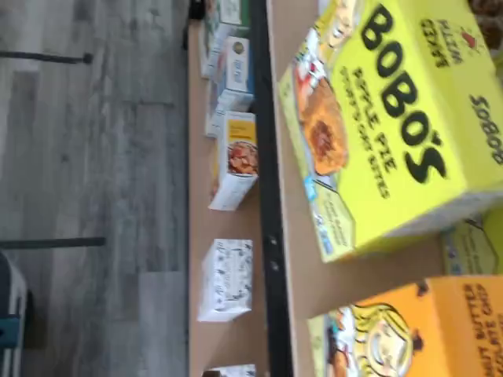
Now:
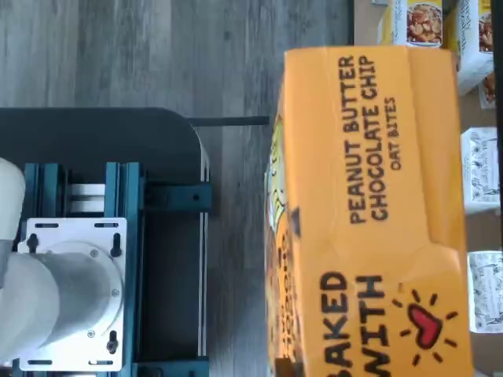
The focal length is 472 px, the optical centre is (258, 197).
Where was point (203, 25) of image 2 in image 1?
[40, 147]
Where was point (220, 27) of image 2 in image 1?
[57, 150]
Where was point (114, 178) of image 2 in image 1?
out of view
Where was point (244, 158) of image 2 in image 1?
[77, 281]
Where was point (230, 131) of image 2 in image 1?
[62, 253]
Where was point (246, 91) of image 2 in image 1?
[82, 212]
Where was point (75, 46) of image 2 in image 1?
out of view
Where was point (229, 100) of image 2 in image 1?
[64, 221]
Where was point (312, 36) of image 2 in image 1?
[151, 162]
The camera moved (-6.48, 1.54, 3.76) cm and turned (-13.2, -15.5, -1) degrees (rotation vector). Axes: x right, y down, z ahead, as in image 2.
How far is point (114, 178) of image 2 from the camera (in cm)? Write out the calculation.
Match in image 1: out of view, so can't triangulate
Estimated depth ≈ 60.3 cm
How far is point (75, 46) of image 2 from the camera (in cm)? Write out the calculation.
Match in image 1: out of view, so can't triangulate
Estimated depth ≈ 108.1 cm
